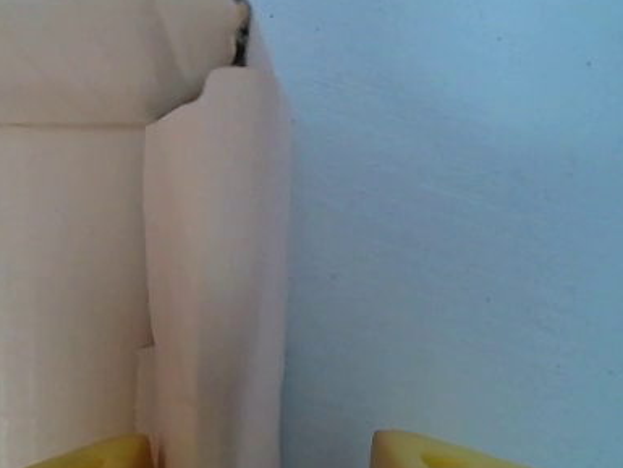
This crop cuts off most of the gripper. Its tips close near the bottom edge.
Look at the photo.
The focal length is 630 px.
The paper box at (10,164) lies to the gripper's left.
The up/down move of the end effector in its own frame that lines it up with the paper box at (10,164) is 4.0 cm up.
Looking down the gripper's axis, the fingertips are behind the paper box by 1.9 cm.
